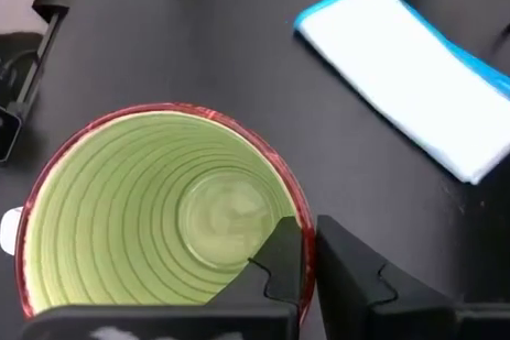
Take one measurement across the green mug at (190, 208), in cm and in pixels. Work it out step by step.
True span ≈ 8.6 cm
Edges: (23, 210), (307, 208)
Apparent span = √((307 − 23)² + (210 − 208)²) = 284 px
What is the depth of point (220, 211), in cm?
15.9
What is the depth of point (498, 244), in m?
0.28
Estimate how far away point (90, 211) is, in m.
0.13
